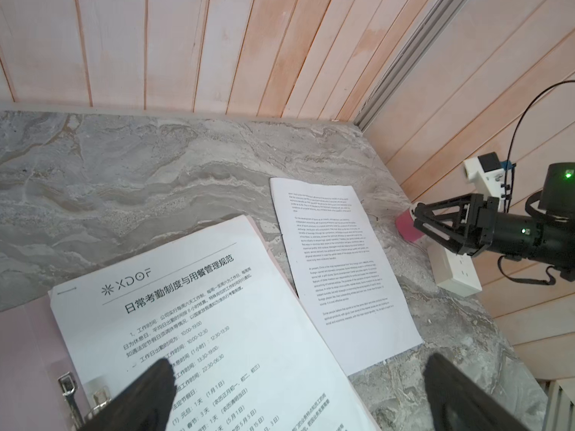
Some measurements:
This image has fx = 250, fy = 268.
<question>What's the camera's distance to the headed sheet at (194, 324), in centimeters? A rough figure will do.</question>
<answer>27</answer>
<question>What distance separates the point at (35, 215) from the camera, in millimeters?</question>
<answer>269</answer>
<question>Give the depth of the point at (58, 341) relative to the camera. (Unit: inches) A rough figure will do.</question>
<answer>9</answer>
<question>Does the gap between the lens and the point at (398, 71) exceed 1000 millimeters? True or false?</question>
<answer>false</answer>
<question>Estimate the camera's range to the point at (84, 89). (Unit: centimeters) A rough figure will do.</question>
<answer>37</answer>
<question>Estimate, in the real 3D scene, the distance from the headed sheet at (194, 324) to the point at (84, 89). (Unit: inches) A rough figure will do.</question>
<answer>14</answer>
